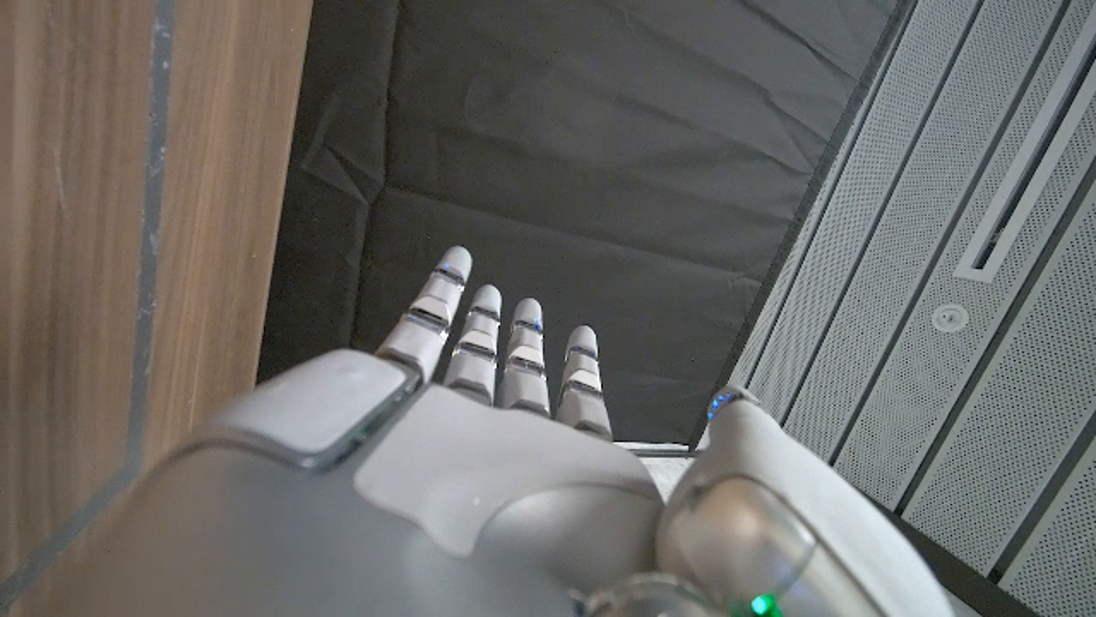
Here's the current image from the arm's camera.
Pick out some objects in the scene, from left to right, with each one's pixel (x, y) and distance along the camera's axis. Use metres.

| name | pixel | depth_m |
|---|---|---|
| brown wooden panel | [237, 67] | 0.294 |
| black fabric sheet | [637, 170] | 0.609 |
| grey perforated metal panel | [925, 372] | 1.061 |
| grey perforated metal panel | [935, 28] | 1.202 |
| small white round fixture | [951, 317] | 1.036 |
| grey perforated metal panel | [1006, 38] | 1.059 |

